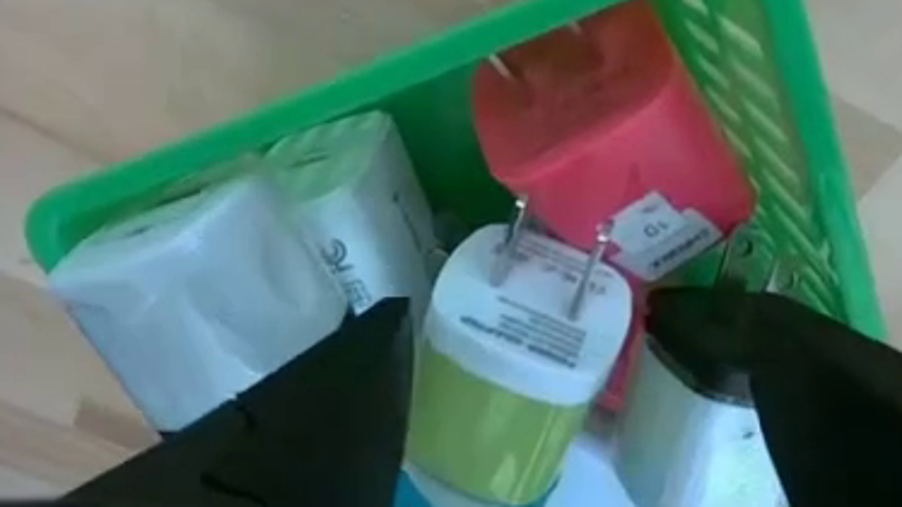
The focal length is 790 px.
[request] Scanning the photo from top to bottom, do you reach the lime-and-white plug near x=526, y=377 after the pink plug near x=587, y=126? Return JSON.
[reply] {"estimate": "yes"}
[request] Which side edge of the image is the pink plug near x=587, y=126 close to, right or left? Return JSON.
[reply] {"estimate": "right"}
